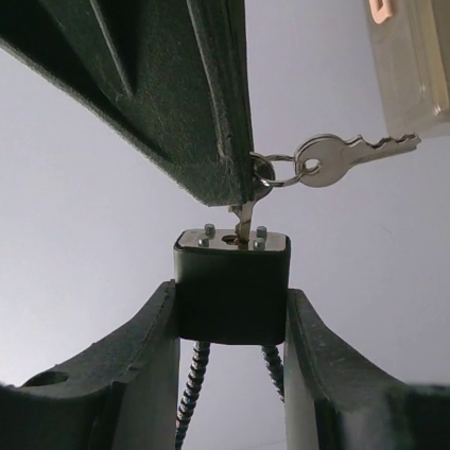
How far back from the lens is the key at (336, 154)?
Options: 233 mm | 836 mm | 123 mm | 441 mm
123 mm
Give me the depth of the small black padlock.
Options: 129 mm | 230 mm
129 mm
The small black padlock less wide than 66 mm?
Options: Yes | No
Yes
